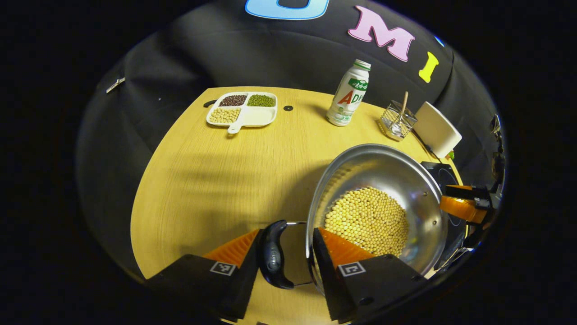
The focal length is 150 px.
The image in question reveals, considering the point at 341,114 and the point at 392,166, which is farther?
the point at 341,114

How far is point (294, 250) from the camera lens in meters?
0.159

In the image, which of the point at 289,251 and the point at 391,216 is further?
the point at 391,216

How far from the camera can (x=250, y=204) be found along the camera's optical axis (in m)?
0.189

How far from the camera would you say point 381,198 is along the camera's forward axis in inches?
8.38

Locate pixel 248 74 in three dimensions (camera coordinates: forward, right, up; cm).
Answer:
(39.3, -13.6, 35.4)

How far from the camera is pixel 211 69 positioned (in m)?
0.332

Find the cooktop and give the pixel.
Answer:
(443,176)

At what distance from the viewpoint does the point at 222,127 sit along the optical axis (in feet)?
0.894

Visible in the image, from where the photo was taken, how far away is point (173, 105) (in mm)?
394

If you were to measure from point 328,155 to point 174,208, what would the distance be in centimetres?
28.8

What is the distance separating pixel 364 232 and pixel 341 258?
0.438 feet

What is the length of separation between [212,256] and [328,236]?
9.9cm

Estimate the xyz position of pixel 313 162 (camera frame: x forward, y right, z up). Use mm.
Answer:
(253, 45, 6)

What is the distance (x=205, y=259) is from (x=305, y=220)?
14.8 cm

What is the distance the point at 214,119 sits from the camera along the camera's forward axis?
0.264 meters

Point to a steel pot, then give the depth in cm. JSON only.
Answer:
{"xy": [383, 167], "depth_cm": 21.1}

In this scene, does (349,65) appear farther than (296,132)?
Yes

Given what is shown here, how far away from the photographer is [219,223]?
0.163 meters
